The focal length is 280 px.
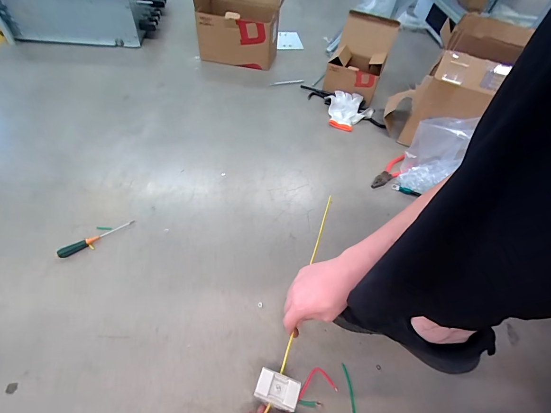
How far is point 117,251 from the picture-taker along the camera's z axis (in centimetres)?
57.4

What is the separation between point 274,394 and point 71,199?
1.958ft

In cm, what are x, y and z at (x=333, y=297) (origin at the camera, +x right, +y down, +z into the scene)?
(8.7, 13.7, 41.8)

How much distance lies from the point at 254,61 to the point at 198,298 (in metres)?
0.896

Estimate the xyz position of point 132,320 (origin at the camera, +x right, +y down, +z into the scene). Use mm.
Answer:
(-258, 205, 500)

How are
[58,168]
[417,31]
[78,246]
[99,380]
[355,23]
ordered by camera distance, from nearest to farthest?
[99,380] → [78,246] → [58,168] → [355,23] → [417,31]

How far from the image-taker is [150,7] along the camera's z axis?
3.881ft

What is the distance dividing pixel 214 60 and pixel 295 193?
2.318ft

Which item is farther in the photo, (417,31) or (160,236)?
(417,31)

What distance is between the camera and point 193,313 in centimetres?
51.4

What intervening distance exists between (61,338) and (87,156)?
47.3 centimetres

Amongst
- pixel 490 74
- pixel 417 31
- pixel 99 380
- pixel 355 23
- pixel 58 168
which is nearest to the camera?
pixel 99 380

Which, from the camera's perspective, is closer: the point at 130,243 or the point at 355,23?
the point at 130,243

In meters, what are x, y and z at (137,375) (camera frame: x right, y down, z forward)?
(-0.223, 0.273, 0.449)

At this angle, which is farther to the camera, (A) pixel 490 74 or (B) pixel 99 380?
(A) pixel 490 74

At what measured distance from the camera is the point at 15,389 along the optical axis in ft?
1.396

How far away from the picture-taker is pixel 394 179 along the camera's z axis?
29.27 inches

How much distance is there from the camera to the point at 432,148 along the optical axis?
714mm

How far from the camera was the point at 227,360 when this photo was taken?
0.471 metres

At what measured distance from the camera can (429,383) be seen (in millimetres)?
475

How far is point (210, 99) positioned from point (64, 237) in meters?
0.572

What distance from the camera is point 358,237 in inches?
24.95

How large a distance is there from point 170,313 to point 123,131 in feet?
1.824
